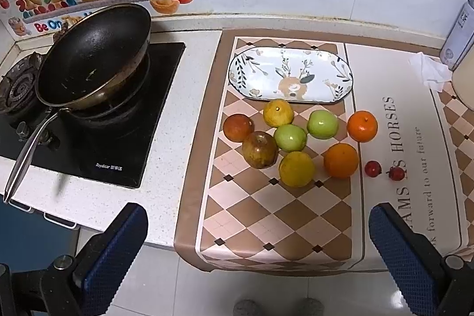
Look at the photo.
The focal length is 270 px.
How wide is the brownish apple, so I know how far to open the claw?
Options: 66 mm | 106 mm | 41 mm | 171 mm
66 mm
Report the depth value at the black pan.
Options: 82 mm | 589 mm | 305 mm | 158 mm
589 mm
Okay, the brownish apple versus the empty oval patterned plate: which one's closer to the camera?
Options: the brownish apple | the empty oval patterned plate
the brownish apple
